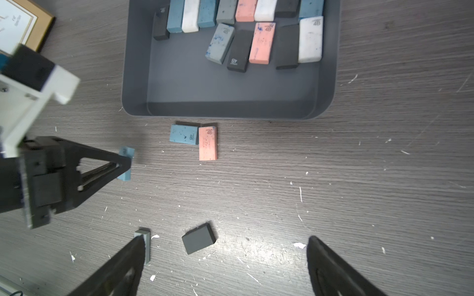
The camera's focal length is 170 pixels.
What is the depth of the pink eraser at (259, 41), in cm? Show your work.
Real size ≈ 2.5 cm
Edge pixels: (252, 40), (271, 44)
Apparent size = √((271 - 252)² + (44 - 40)²) = 19 px
Depth = focal length × real size / apparent size = 170 × 2.5 / 19 = 22.4 cm
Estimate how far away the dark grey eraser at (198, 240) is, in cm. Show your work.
Real size ≈ 2.7 cm
Edge pixels: (194, 229), (202, 248)
Apparent size = √((202 - 194)² + (248 - 229)²) = 21 px
Depth = focal length × real size / apparent size = 170 × 2.7 / 21 = 21.9 cm
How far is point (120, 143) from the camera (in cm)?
29.0
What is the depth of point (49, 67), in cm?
15.0
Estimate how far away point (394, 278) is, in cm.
17.1
